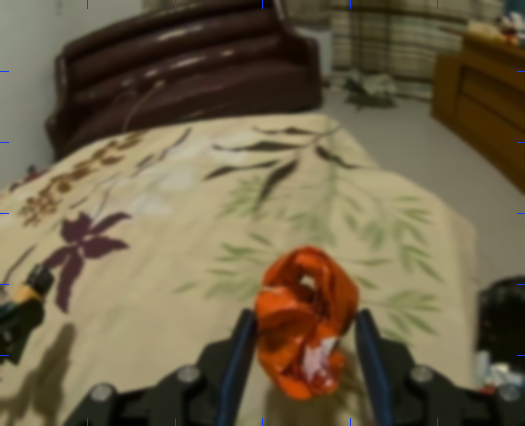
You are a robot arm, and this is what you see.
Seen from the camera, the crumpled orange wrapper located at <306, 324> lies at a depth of 97 millimetres.
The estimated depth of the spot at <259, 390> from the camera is 136 millimetres.
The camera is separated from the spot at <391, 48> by 1894 millimetres.
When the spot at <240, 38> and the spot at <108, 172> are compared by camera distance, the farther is the spot at <240, 38>.
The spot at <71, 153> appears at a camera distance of 1597 millimetres.
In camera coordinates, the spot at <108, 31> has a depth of 1764 millimetres.
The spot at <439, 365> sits 122 millimetres from the camera.
